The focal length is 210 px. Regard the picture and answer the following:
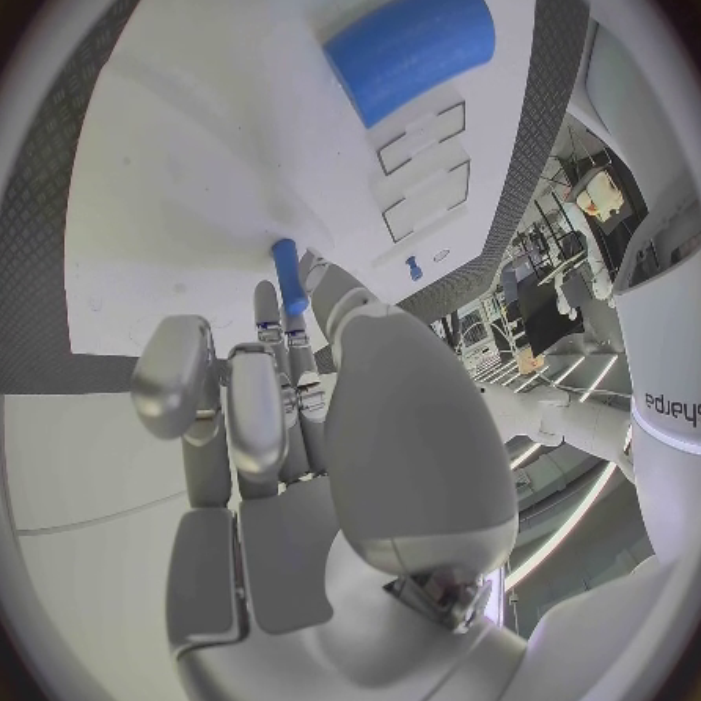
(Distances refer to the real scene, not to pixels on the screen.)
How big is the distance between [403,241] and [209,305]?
185mm

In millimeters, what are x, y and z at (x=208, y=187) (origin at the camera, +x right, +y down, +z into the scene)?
(-74, -68, 83)

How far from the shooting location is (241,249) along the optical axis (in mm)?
130

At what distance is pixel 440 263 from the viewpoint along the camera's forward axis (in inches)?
10.40

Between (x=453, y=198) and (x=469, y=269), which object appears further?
(x=469, y=269)

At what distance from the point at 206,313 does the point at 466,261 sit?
348 mm

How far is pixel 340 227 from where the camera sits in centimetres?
15.2

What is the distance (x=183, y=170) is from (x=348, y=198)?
0.332ft

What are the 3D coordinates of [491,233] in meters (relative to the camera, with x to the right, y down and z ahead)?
(0.206, -0.136, 0.252)

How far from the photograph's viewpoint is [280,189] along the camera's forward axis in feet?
0.347

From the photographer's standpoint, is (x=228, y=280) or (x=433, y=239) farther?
(x=433, y=239)

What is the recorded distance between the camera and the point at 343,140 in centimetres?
9.3

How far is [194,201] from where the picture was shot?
3.35 inches

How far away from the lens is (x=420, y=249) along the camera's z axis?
21.3 centimetres

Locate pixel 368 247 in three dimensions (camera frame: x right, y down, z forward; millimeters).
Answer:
(16, -75, 184)

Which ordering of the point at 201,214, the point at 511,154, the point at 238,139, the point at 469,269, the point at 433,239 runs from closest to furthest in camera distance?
the point at 238,139 < the point at 201,214 < the point at 511,154 < the point at 433,239 < the point at 469,269

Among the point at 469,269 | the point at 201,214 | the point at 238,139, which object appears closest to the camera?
the point at 238,139

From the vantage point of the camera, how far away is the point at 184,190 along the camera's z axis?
7.7 centimetres

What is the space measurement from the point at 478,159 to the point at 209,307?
24.7cm

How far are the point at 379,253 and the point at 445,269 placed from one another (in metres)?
0.146

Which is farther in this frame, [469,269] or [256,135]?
[469,269]

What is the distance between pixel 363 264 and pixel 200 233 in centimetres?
14.6

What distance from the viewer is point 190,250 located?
0.109 m
